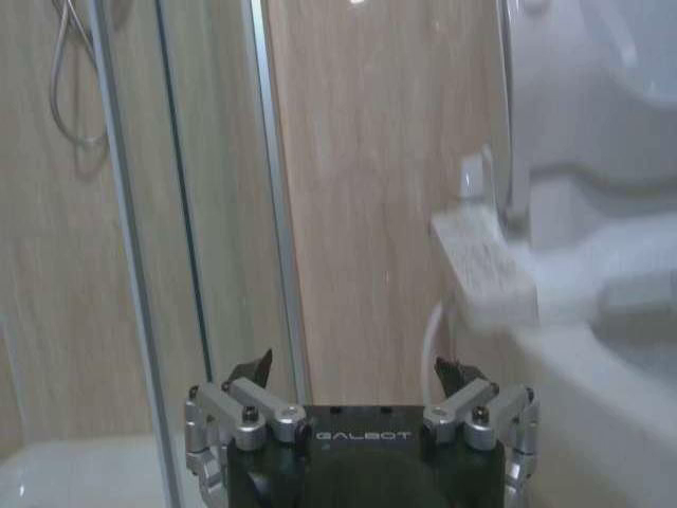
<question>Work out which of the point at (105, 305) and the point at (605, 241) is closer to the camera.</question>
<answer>point at (605, 241)</answer>
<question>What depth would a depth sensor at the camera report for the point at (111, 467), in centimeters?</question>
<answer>86.2</answer>
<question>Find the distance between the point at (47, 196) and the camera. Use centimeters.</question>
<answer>89.7</answer>
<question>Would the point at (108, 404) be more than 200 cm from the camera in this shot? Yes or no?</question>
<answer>No</answer>
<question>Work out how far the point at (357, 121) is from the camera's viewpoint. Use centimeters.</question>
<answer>80.8</answer>
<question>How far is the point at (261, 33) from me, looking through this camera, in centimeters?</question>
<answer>79.1</answer>
